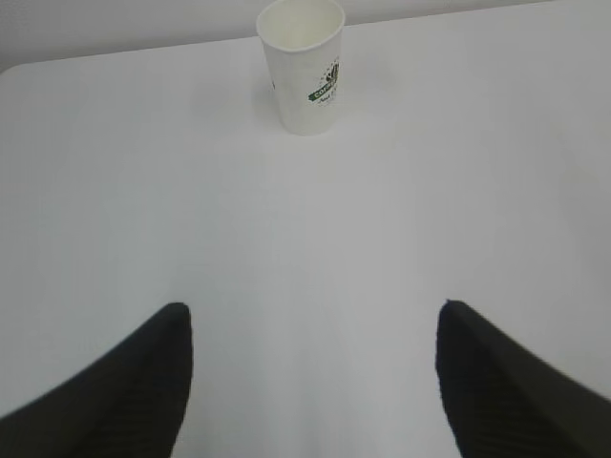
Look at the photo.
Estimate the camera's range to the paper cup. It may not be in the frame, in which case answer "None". Somewhere near 42.0 cm.
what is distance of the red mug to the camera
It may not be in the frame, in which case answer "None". None
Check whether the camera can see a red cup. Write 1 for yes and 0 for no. 0
